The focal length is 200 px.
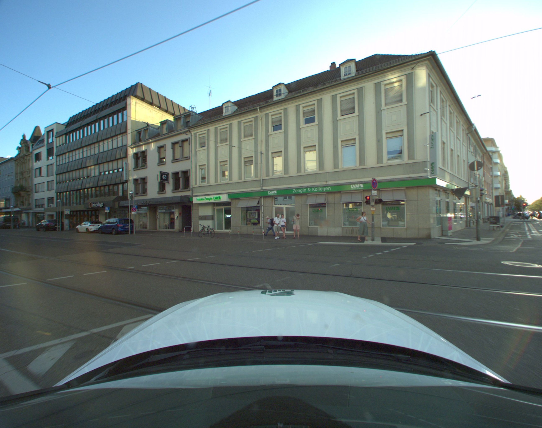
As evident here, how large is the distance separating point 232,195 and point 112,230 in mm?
13860

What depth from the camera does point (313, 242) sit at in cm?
1287

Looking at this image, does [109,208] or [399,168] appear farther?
[109,208]

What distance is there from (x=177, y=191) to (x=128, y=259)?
16038 mm

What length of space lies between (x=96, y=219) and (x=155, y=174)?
1625cm

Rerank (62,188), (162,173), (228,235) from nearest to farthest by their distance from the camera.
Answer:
(228,235) < (162,173) < (62,188)

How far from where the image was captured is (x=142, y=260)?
25.6 feet

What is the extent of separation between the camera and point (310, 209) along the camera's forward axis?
16058mm

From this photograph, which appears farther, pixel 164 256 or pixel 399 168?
pixel 399 168

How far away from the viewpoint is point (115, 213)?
32667 millimetres

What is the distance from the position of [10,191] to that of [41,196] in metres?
21.1

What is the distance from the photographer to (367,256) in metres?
7.85

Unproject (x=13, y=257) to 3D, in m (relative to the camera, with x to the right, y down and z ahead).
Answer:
(-11.50, 1.97, 8.93)

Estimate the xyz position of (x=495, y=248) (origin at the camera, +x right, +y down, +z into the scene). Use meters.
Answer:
(10.23, 1.63, 9.42)

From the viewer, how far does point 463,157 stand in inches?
810

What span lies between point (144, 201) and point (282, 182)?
1715 cm

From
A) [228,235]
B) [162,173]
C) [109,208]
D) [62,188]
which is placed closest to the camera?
[228,235]

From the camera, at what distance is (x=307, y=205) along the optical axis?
16037mm

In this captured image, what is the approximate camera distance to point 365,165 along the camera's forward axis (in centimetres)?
1422

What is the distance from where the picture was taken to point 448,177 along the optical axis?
16.0m

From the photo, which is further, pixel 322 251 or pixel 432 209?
pixel 432 209

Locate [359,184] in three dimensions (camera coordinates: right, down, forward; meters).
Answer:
(5.85, -1.90, 13.92)

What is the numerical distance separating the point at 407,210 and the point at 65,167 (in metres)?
52.3
